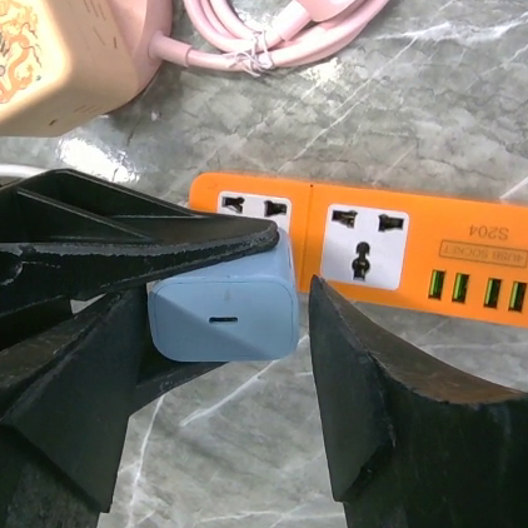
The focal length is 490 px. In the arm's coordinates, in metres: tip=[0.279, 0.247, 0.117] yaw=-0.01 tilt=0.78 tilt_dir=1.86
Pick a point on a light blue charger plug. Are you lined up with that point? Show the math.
Light blue charger plug: at (230, 310)
Going straight down, the gripper lands at: (224, 290)
Gap right in the picture ≈ 0.005 m
Gap up in the picture ≈ -0.003 m
Picture right, in the arm's axes = (cos(yaw), sin(yaw)) = (cos(-0.01), sin(-0.01)) = (1.000, -0.010)
Picture up, in the arm's axes = (-sin(yaw), cos(yaw)) = (0.010, 1.000)
Move = gap right × picture right + gap up × picture up = 0.005 × (1.000, -0.010) + (-0.003) × (0.010, 1.000) = (0.005, -0.003) m
Target = tip + move = (0.279, 0.247) + (0.005, -0.003) = (0.284, 0.244) m
Distance to move = √(0.005² + (-0.003)²) = 0.006 m
Lined up (within 0.02 m)? 0.006 < 0.02, so yes
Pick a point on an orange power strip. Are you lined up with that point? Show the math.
Orange power strip: at (464, 258)
Going straight down, the gripper lands at: (224, 290)
Gap right in the picture ≈ 0.077 m
Gap up in the picture ≈ 0.000 m
Picture right, in the arm's axes = (cos(yaw), sin(yaw)) = (cos(-0.01), sin(-0.01)) = (1.000, -0.010)
Picture up, in the arm's axes = (-sin(yaw), cos(yaw)) = (0.010, 1.000)
Move = gap right × picture right + gap up × picture up = 0.077 × (1.000, -0.010) + 0.000 × (0.010, 1.000) = (0.077, -0.001) m
Target = tip + move = (0.279, 0.247) + (0.077, -0.001) = (0.356, 0.246) m
Distance to move = √(0.077² + (-0.001)²) = 0.077 m
Lined up (within 0.02 m)? 0.077 ≥ 0.02, so no
